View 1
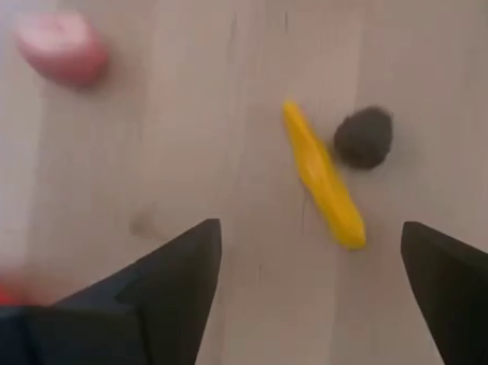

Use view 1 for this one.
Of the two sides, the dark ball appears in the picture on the right.
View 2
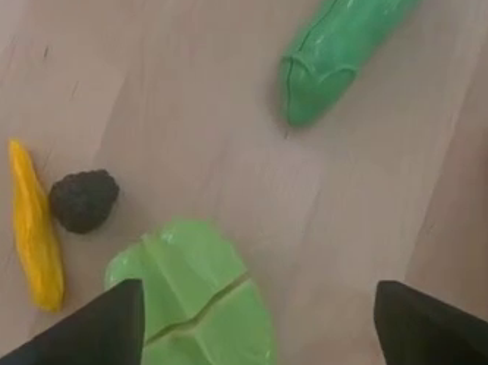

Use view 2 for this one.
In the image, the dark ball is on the left.
